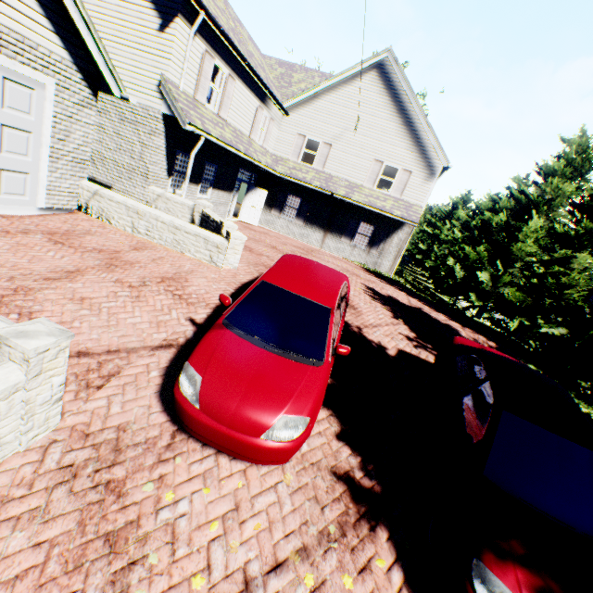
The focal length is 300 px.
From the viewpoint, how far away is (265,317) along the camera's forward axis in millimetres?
4488

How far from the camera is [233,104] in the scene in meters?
13.3

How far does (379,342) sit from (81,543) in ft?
20.8

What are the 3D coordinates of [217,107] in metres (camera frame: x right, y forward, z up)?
(-3.32, 12.43, 7.94)

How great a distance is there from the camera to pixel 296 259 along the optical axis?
19.4 feet

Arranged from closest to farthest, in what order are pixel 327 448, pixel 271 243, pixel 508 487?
pixel 508 487, pixel 327 448, pixel 271 243

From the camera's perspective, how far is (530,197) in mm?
17828

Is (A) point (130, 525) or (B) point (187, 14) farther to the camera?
(B) point (187, 14)

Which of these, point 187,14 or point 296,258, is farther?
point 187,14

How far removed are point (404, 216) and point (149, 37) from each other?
1357 centimetres

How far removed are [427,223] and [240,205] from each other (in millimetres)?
39723

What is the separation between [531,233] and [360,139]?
11453 millimetres

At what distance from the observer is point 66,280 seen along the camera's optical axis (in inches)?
213

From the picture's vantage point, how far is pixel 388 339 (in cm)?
779

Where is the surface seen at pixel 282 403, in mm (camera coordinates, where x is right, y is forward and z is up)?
(-175, 3619, -1306)

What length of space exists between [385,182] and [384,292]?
18.3m

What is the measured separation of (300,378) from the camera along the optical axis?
155 inches

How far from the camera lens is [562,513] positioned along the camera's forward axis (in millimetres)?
3201

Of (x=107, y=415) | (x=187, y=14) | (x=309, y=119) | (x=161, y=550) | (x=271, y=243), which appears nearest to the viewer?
(x=161, y=550)

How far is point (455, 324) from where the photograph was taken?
11.1 metres

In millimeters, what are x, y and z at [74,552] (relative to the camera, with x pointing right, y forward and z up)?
(-1981, 2646, -2287)

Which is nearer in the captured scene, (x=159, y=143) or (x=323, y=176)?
(x=159, y=143)

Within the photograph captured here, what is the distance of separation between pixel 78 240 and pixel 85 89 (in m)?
3.93
